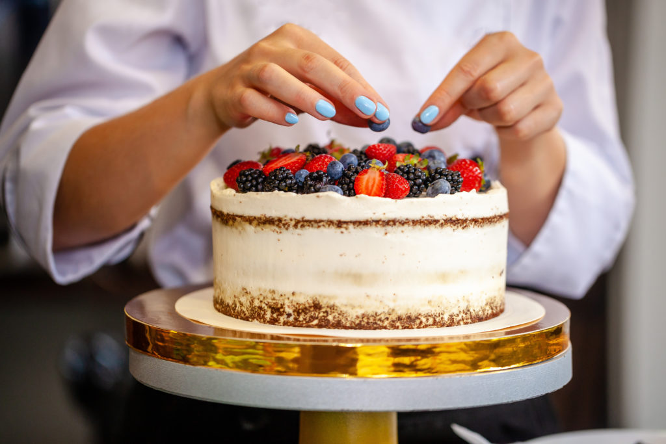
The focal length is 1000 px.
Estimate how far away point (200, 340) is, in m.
0.55
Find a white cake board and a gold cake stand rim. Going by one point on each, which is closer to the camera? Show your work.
White cake board: pixel (215, 319), depth: about 60.3 cm
Gold cake stand rim: pixel (338, 352), depth: about 52.8 cm
Compare the depths: 52.8 < 60.3
Answer: gold cake stand rim
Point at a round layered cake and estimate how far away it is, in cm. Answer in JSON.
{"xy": [358, 258], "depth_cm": 58.4}
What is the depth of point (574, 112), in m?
0.88
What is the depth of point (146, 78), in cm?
81.3
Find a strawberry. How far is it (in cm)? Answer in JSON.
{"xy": [286, 162], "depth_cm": 62.7}
